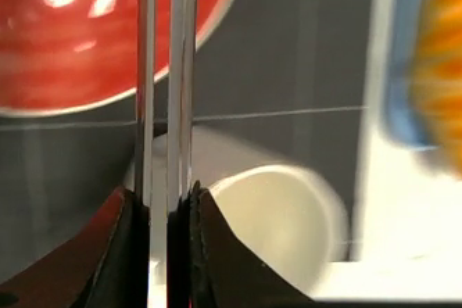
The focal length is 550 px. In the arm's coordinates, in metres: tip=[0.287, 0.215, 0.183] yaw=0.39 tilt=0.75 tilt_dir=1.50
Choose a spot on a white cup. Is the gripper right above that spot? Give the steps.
White cup: at (280, 213)
Spot straight below the gripper: (69, 110)
Offset right in the image ≈ 0.092 m
Offset up in the image ≈ -0.049 m
Image right, in the arm's axes = (cos(yaw), sin(yaw)) = (cos(0.39), sin(0.39)) = (0.925, 0.380)
Image up, in the arm's axes = (-sin(yaw), cos(yaw)) = (-0.380, 0.925)
Move = offset right × image right + offset up × image up = 0.092 × (0.925, 0.380) + (-0.049) × (-0.380, 0.925) = (0.104, -0.010) m
Goal = tip + move = (0.287, 0.215) + (0.104, -0.010) = (0.391, 0.205) m
Distance to move = √(0.104² + (-0.010)²) = 0.104 m
Lined up (within 0.02 m)? 0.104 ≥ 0.02, so no
